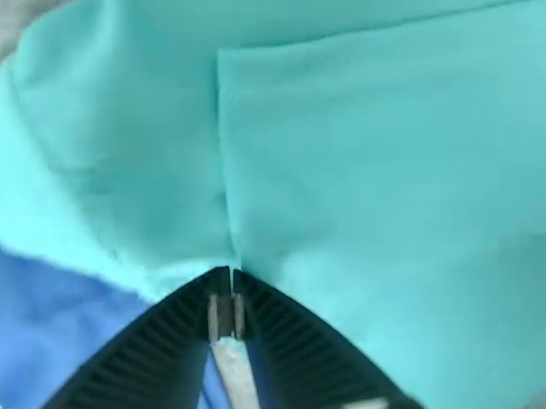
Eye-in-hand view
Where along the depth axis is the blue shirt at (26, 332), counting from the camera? Somewhere near 15.4 cm.
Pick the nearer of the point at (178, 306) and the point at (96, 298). The point at (178, 306) is nearer the lens.
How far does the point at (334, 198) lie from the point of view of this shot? I'd say 14.0 cm.
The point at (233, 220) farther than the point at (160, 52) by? Something like 2.1 cm.
